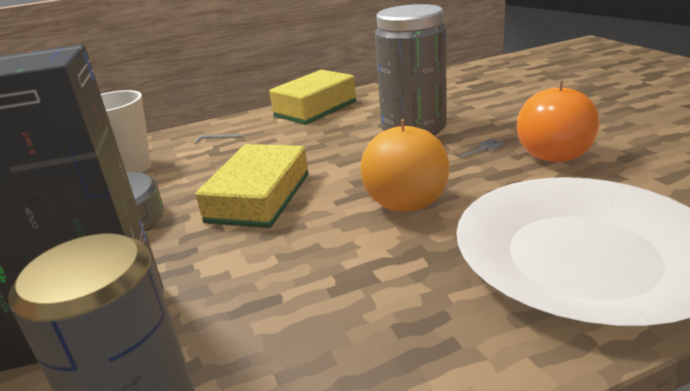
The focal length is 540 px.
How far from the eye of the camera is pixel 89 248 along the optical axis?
0.731ft

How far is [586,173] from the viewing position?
51.1 cm

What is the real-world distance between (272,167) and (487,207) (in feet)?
0.662

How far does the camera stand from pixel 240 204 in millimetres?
473

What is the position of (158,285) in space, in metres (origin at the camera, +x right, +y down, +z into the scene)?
(-0.078, 0.038, 0.224)

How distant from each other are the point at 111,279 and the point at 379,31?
1.478ft

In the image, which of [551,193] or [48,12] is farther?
[48,12]

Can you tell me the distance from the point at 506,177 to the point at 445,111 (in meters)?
0.133

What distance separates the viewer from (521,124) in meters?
0.524

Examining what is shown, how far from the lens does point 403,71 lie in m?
0.574

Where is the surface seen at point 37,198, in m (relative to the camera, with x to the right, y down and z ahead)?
(-0.176, 0.002, 0.307)

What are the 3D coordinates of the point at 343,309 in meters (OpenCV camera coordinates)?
(-0.001, 0.079, 0.376)

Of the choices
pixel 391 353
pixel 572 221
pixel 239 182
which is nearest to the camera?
pixel 391 353

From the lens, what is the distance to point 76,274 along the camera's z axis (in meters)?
0.207

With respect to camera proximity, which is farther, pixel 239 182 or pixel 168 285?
pixel 239 182

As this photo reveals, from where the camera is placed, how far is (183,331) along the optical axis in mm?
371

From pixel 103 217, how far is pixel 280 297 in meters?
0.135

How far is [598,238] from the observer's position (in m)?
0.413

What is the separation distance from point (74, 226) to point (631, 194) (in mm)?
414

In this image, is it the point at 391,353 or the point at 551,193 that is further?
the point at 551,193

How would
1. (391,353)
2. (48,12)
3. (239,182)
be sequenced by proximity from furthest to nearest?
(48,12) > (239,182) > (391,353)

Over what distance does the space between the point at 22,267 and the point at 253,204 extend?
0.619 ft

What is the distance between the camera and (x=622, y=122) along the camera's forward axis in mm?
605
